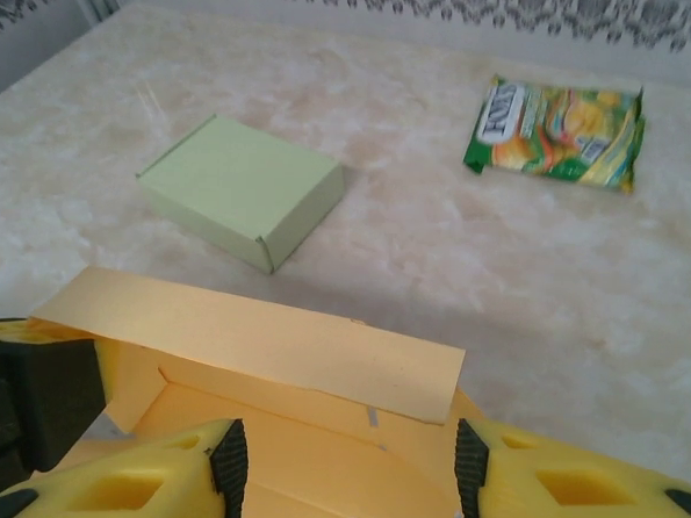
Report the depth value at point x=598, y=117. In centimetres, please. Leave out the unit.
41
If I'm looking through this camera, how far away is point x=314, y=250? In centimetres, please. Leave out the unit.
39
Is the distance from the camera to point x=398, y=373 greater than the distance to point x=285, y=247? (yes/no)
No.
